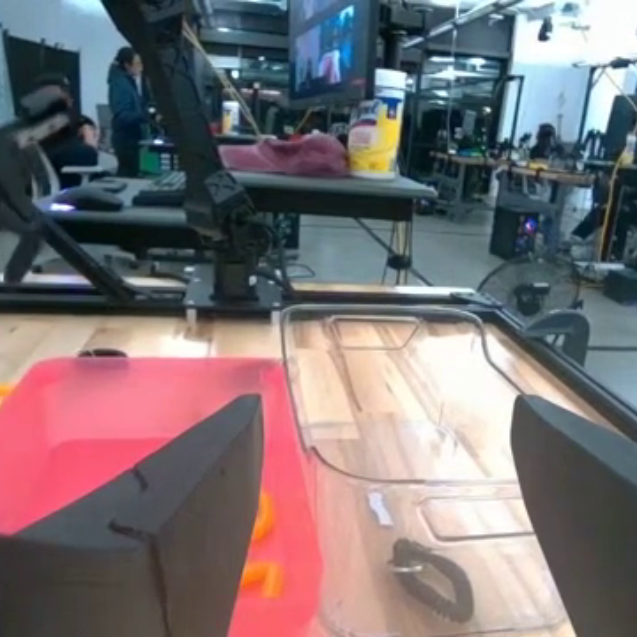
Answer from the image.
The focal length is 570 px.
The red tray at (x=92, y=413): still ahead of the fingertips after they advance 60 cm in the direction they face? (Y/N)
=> N
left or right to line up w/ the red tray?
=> left
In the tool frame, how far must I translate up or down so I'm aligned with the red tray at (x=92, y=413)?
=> 16.7 cm down
